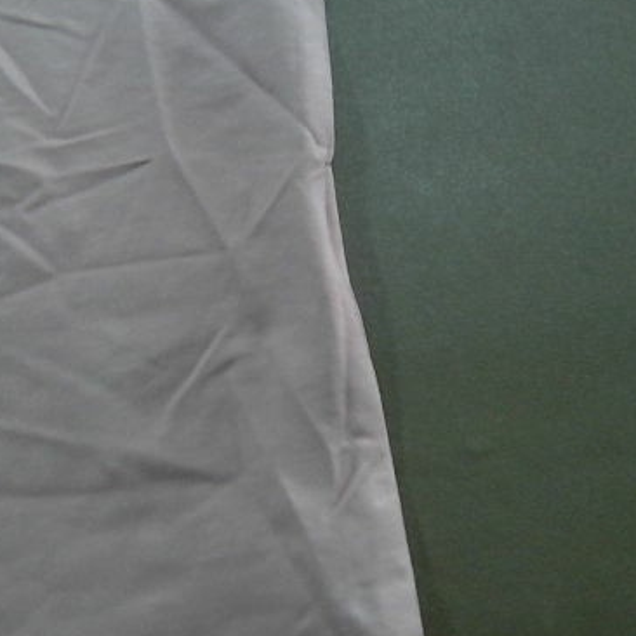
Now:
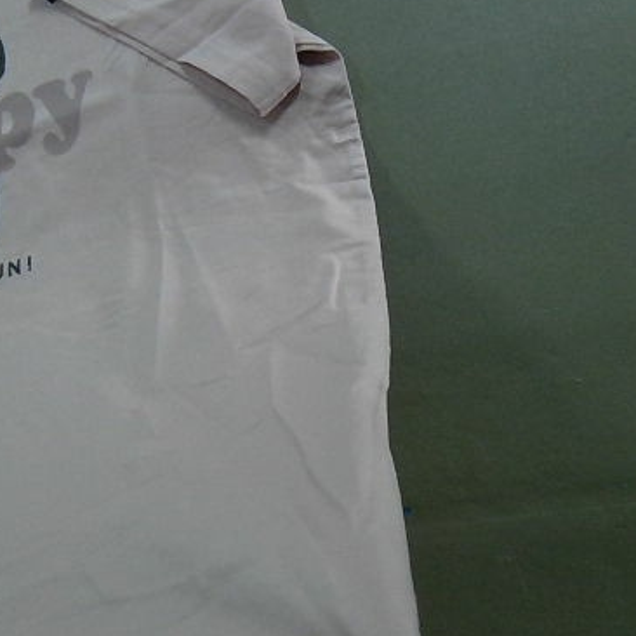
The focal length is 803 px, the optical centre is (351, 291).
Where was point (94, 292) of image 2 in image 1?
out of view
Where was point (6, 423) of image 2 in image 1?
out of view
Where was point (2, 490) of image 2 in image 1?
out of view
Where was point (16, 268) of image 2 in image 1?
out of view
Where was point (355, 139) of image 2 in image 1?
out of view
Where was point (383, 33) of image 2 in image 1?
out of view
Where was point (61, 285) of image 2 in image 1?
out of view
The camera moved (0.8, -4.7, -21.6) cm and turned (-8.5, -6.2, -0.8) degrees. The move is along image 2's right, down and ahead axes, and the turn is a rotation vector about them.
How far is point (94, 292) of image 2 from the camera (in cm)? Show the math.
In image 1: out of view, so can't triangulate
Estimated depth: about 40.9 cm
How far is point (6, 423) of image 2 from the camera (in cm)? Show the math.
In image 1: out of view, so can't triangulate
Estimated depth: about 39.5 cm
